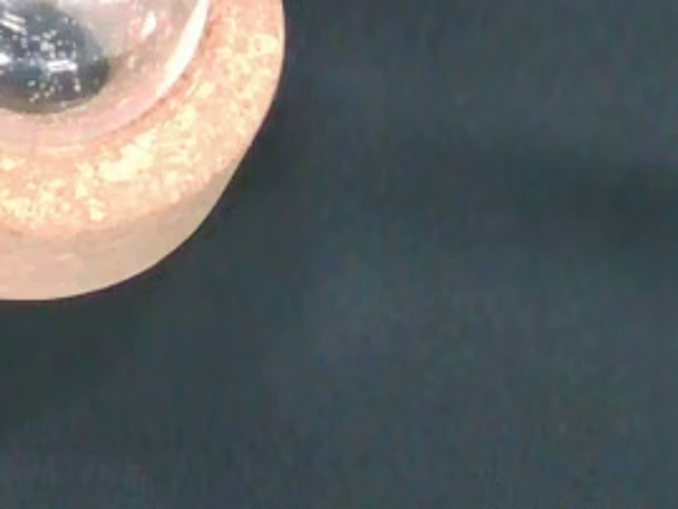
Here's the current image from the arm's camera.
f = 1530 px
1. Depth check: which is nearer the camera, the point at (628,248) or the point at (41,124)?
The point at (41,124)
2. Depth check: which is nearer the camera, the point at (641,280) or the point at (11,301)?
The point at (11,301)
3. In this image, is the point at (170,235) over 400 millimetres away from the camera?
No
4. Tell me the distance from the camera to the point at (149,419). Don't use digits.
Two hundred forty-one millimetres
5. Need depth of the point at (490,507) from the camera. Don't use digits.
Two hundred fifty-four millimetres
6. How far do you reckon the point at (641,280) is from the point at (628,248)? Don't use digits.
Six millimetres
